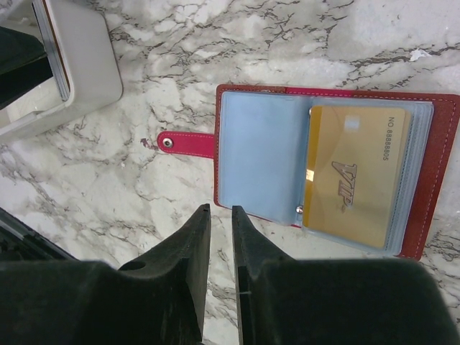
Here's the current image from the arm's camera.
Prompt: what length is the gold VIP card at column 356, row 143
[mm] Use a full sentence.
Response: The estimated length of the gold VIP card at column 356, row 143 is 83mm.

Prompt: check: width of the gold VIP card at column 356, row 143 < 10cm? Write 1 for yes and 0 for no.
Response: 1

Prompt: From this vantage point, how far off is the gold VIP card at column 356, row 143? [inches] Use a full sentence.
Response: The camera is separated from the gold VIP card at column 356, row 143 by 6.7in.

